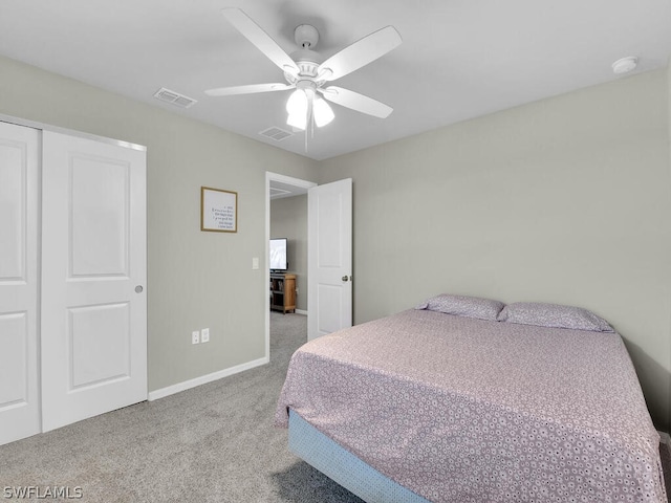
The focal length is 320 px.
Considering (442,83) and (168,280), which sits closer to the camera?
(442,83)

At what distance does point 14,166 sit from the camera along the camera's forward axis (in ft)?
6.68

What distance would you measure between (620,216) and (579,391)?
170 centimetres

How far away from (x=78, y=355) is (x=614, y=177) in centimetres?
402

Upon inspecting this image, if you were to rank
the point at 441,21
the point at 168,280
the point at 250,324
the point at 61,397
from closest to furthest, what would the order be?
the point at 441,21, the point at 61,397, the point at 168,280, the point at 250,324

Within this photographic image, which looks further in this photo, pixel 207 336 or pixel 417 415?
pixel 207 336

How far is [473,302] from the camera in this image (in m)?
2.69

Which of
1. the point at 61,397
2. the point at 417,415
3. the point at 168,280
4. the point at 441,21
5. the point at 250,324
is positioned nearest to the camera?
the point at 417,415

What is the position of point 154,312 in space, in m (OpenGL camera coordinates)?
(-1.51, -0.51, -2.69)

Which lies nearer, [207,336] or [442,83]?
[442,83]

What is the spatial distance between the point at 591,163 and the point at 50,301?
3944mm

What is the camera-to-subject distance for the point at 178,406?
254 cm

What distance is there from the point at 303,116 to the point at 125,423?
2.42 metres

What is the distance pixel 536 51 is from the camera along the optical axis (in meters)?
1.97

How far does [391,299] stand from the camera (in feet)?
11.6

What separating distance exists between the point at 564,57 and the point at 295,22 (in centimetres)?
169

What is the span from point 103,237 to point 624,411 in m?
3.04

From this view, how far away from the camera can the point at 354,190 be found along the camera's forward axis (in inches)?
153

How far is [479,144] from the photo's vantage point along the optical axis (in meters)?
2.93

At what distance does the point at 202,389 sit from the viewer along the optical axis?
287 cm

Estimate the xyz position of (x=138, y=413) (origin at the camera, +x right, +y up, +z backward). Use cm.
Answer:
(-147, -121, -241)

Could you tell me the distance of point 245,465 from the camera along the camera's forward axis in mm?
1830

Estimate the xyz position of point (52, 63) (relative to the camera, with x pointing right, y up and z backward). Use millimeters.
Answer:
(-1837, 1223, -2094)
